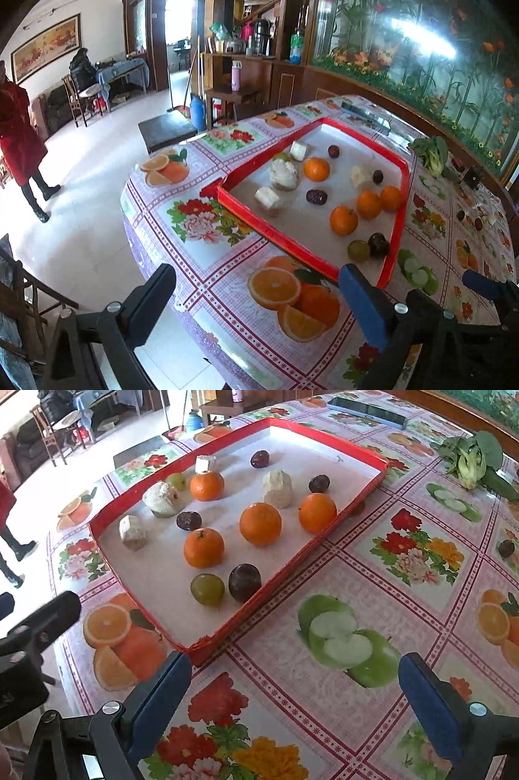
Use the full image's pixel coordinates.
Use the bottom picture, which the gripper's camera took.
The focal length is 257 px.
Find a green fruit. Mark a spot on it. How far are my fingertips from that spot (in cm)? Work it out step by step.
Where the fingertips would meet: at (294, 651), depth: about 12.9 cm
Green fruit: at (208, 589), depth: about 17.6 cm
Ahead = object depth - fingertip depth = 17.6 - 12.9 = 4.7 cm
Right of the fingertips: about -6.1 cm
Down from the fingertips: about -3.0 cm
Straight-line distance = sqrt(ahead^2 + right^2 + down^2) = sqrt(4.7^2 + (-6.1)^2 + (-3.0)^2) = 8.3 cm
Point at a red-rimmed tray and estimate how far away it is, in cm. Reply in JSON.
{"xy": [282, 576], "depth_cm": 18.1}
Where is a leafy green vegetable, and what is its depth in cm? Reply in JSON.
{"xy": [472, 459], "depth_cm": 29.3}
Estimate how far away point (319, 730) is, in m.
0.142
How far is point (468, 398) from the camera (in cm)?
76.1
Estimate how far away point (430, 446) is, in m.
0.370
